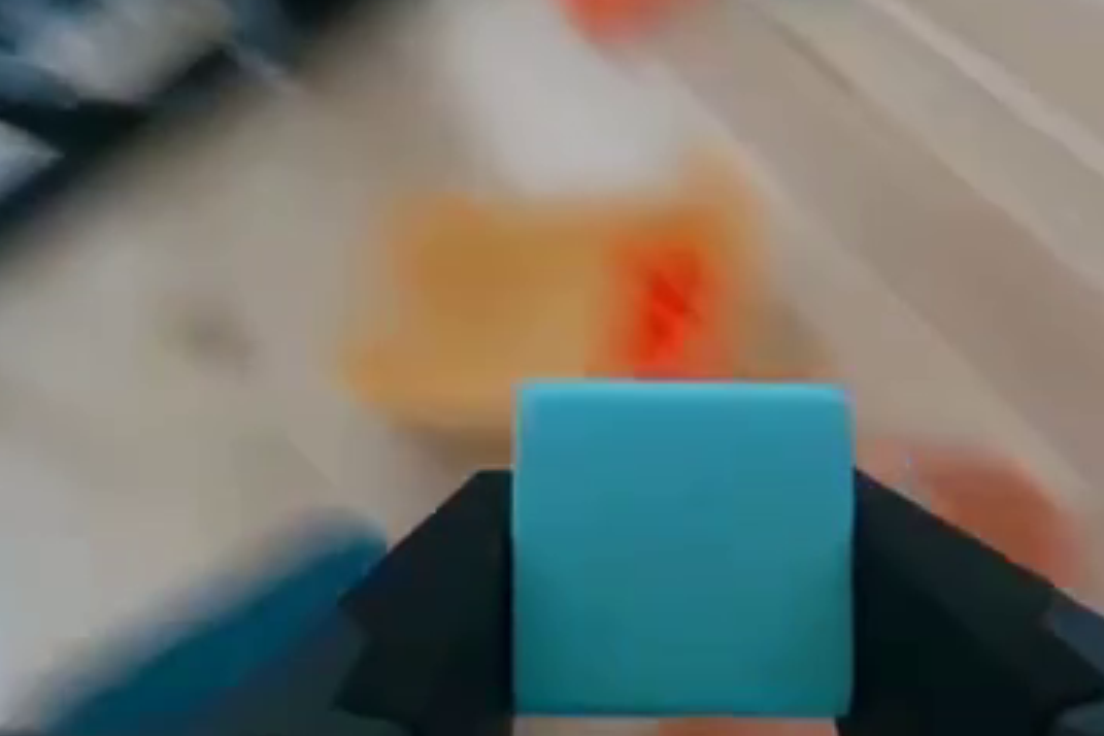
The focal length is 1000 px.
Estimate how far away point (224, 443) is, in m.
0.45
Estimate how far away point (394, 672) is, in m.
0.06
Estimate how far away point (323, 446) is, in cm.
42.4
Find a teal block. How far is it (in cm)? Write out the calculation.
Position in the image: (684, 477)
Edges: (514, 548), (848, 548)
Apparent size = 848 − 514 = 334 px
Physical size ≈ 3.0 cm
Distance from the camera = focal length × physical size ÷ apparent size = 1000 × 3.0 ÷ 334 = 9.0 cm
